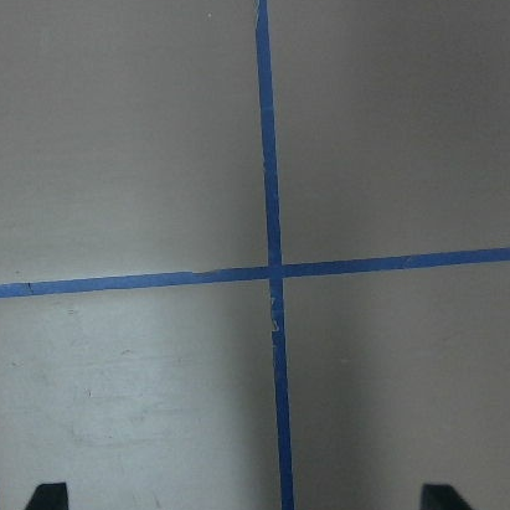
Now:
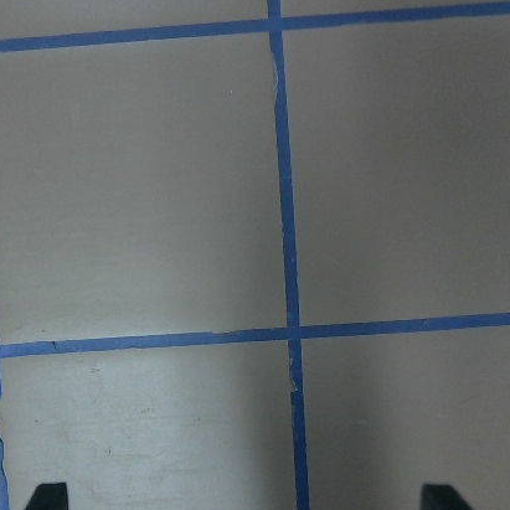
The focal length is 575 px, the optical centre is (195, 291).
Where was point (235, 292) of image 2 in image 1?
[215, 230]
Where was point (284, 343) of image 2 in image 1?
[266, 282]
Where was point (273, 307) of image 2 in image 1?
[254, 245]
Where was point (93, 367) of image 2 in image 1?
[71, 309]
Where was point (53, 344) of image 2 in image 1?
[29, 286]
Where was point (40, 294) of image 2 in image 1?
[13, 234]
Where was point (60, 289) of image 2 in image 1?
[33, 229]
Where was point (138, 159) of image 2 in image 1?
[112, 89]
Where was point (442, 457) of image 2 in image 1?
[423, 394]
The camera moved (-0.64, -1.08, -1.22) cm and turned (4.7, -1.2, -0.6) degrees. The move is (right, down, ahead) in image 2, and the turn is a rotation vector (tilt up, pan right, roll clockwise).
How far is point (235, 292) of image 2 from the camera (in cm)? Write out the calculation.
Same point in image 1: (215, 230)
Lens distortion: small
Without the rotation = (215, 230) rotated by (-4.7, 1.2, 0.6) degrees = (227, 278)
Parallax in y = 278 - 292 = -14 px
Pixels from centre = 278 - 291 = -13 px
Depth = (focal length * move down - pixels from centre * move ahead) / parallax = (575 * (-1.08) - (-13) * (-1.22)) / (-14) = (-621 - 15.86) / (-14) = -636.86 / (-14) = 45.5 cm
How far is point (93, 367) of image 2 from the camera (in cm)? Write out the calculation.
Same point in image 1: (71, 309)
Lens distortion: small
Without the rotation = (71, 309) rotated by (-4.7, 1.2, 0.6) degrees = (82, 355)
Parallax in y = 355 - 367 = -12 px
Pixels from centre = 355 - 291 = 64 px
Depth = (focal length * move down - pixels from centre * move ahead) / parallax = (575 * (-1.08) - 64 * (-1.22)) / (-12) = (-621 - (-78.08)) / (-12) = -542.92 / (-12) = 45.2 cm
